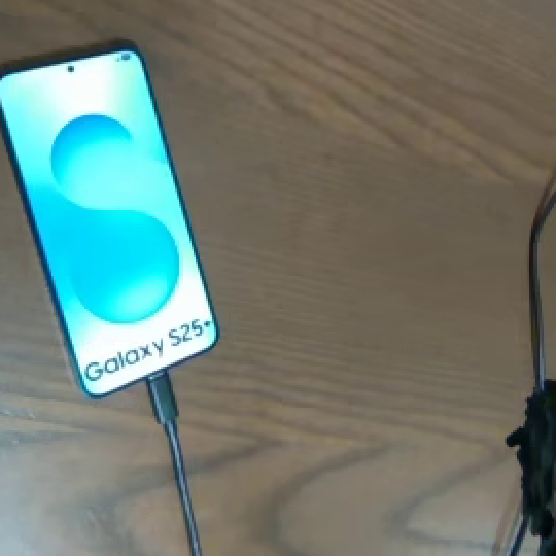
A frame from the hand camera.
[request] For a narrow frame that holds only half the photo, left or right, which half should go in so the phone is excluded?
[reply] right
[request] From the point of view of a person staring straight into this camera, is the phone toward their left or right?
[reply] right
